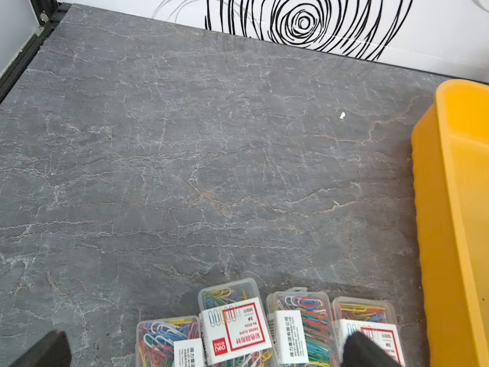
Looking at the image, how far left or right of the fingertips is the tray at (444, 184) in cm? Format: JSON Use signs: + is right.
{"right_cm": 22.6}
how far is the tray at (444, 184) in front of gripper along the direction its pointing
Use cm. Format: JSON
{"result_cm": 17.9}
